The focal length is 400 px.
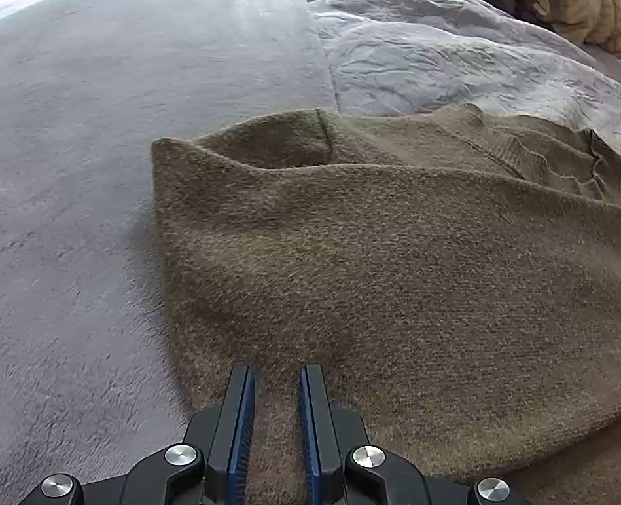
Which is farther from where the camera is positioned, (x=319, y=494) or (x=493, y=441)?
(x=493, y=441)

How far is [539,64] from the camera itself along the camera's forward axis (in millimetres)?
338

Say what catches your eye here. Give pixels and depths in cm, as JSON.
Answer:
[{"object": "lilac bed cover", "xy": [14, 156], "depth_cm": 15.8}, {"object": "brown knit sweater", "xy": [439, 254], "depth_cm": 15.0}]

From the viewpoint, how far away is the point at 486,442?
4.13 inches

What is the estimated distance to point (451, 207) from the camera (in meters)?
0.167

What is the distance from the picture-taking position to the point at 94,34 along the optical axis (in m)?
0.245

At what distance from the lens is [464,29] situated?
1.300 feet

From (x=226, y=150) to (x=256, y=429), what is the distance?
0.417ft

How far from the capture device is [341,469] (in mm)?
73

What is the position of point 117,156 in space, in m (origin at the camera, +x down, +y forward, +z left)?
(-0.047, 0.174, 0.091)

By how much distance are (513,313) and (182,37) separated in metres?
0.281

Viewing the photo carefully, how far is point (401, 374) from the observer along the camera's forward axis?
4.66 inches

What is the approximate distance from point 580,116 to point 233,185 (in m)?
0.325

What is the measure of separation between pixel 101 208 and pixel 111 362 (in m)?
0.071

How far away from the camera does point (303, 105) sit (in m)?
0.231

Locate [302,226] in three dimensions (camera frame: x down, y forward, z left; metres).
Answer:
(-0.009, 0.150, 0.003)

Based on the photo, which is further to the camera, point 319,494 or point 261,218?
point 261,218

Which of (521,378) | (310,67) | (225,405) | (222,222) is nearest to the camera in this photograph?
(225,405)
